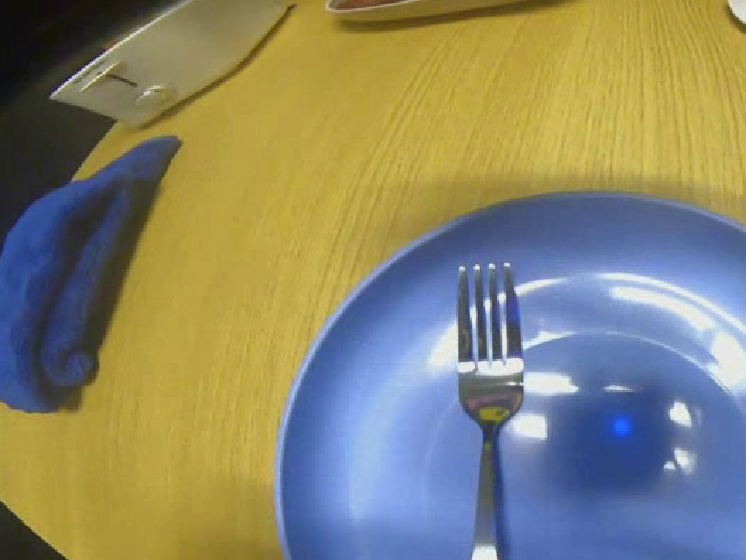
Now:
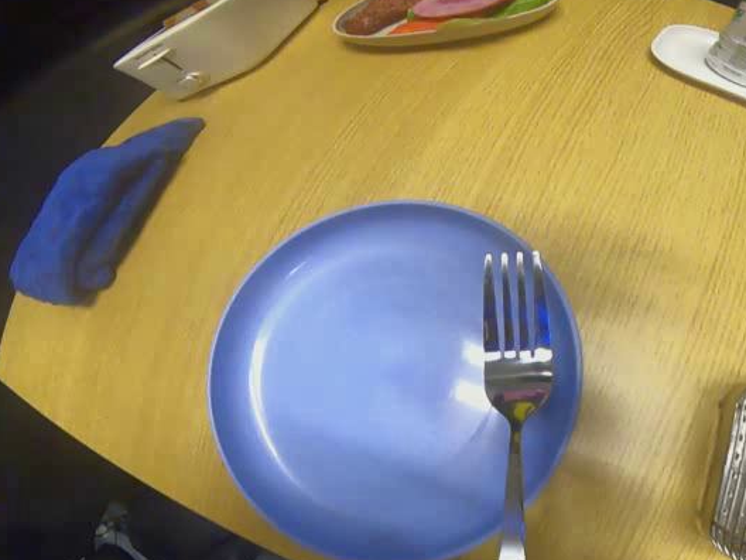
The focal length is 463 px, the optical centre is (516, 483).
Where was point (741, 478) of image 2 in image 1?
out of view
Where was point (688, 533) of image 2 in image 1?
out of view
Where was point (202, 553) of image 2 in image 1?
out of view
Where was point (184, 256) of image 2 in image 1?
[188, 315]
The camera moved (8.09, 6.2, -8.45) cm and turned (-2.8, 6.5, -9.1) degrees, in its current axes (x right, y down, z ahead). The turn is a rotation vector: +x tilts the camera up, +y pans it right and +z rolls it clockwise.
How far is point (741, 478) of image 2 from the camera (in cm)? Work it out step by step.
Same point in image 1: out of view, so can't triangulate
Depth ≈ 20.6 cm
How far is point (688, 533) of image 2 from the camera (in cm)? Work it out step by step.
Same point in image 1: out of view, so can't triangulate
Depth ≈ 25.3 cm
